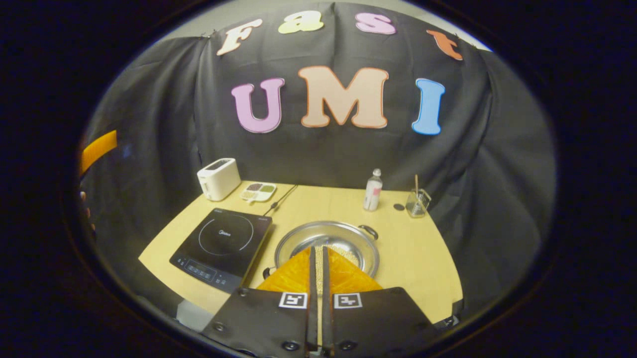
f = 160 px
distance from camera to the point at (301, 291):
7.3 centimetres
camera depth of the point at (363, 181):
77.1 centimetres
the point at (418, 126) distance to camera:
56.7 centimetres
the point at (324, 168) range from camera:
76.2 centimetres
